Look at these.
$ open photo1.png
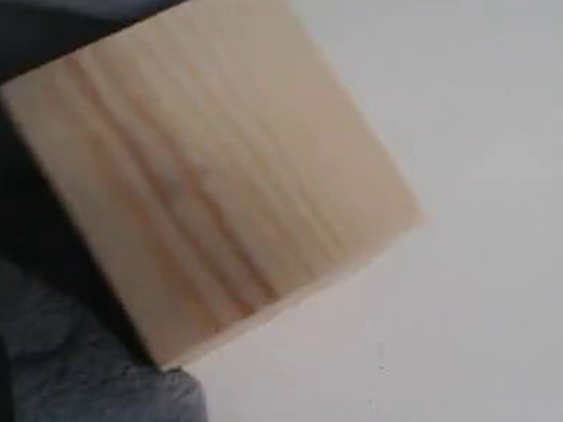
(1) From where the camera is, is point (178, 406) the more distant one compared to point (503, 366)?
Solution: No.
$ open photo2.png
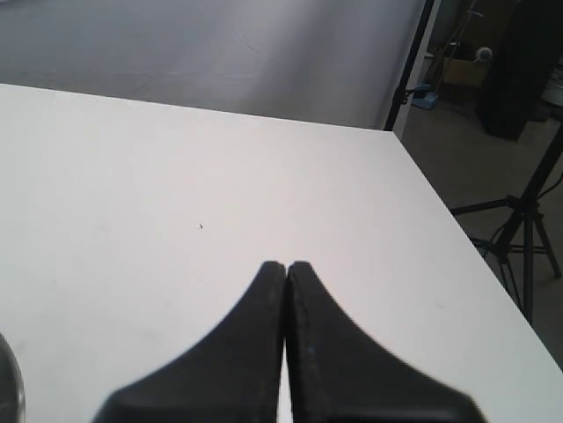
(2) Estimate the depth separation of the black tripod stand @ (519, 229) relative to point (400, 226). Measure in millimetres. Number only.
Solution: 951
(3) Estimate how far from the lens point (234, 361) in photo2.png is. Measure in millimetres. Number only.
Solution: 67
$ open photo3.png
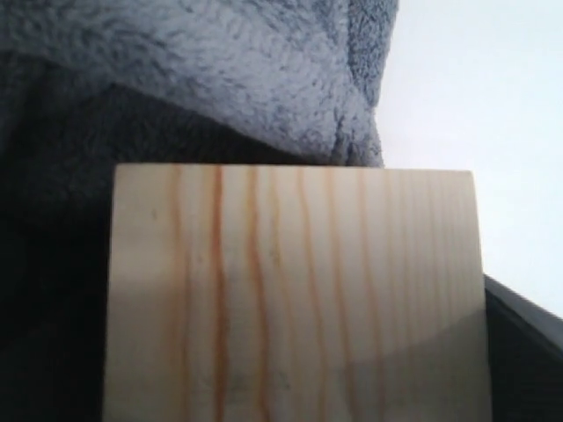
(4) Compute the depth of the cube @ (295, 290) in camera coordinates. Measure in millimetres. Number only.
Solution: 86
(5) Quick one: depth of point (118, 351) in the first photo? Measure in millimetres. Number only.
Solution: 194
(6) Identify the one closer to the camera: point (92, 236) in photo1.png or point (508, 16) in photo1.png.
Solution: point (92, 236) in photo1.png
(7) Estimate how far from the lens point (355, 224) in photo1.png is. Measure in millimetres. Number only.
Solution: 178
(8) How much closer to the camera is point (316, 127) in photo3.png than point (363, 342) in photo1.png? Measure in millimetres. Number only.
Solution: 146
